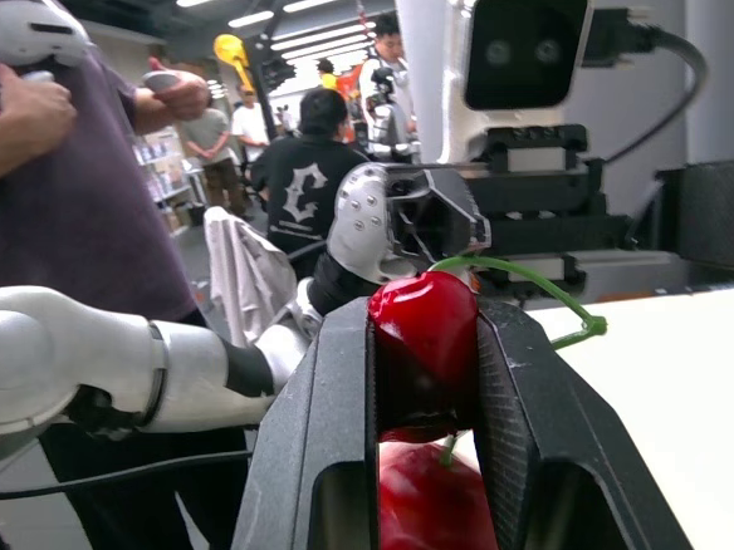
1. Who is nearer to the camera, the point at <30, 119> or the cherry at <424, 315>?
The cherry at <424, 315>.
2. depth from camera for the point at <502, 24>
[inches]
6.4 in.
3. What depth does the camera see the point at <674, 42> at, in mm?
175 mm.
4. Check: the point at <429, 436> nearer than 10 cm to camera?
Yes.
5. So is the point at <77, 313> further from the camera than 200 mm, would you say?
Yes.
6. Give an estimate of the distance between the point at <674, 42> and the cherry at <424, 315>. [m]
0.166 m.
